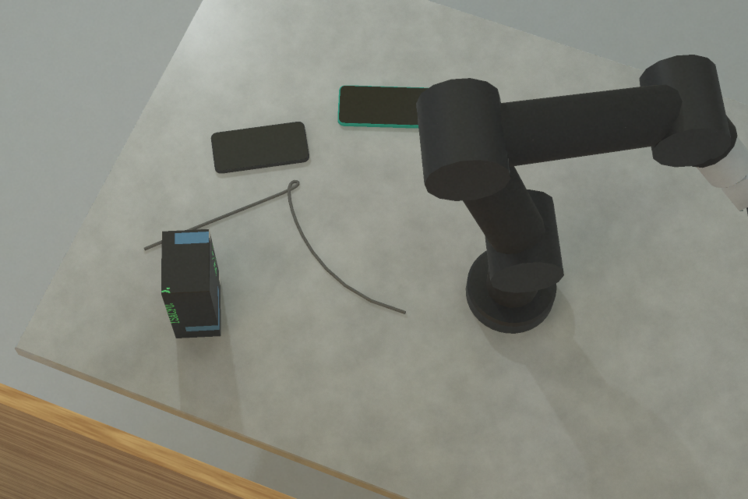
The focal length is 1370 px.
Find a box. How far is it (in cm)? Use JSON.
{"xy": [191, 283], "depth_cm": 183.3}
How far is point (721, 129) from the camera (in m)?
1.685
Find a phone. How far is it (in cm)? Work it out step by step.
Pixel: (259, 147)
Endpoints: (212, 153), (306, 141)
Size in the image = sqrt((306 - 212)^2 + (153 - 141)^2) = 95 px
Actual size ≈ 14.6 cm
Depth = focal length * actual size / size in the image = 1370 * 14.6 / 95 = 210.5 cm
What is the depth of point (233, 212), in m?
2.056
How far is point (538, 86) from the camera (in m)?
2.161
